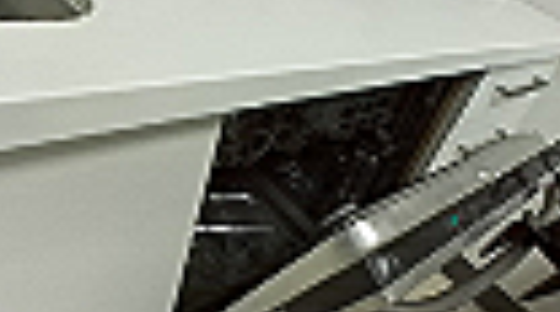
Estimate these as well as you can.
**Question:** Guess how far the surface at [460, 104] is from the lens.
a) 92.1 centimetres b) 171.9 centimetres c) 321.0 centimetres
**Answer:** a)

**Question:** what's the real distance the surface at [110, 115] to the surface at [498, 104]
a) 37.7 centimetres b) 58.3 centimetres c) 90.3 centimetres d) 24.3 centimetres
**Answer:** c)

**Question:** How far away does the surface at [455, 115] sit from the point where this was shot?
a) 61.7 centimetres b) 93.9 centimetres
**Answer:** b)

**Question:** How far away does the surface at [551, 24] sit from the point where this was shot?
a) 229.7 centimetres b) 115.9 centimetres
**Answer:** b)

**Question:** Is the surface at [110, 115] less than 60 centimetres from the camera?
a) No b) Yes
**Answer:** b)

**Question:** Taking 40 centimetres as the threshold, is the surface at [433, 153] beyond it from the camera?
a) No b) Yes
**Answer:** b)

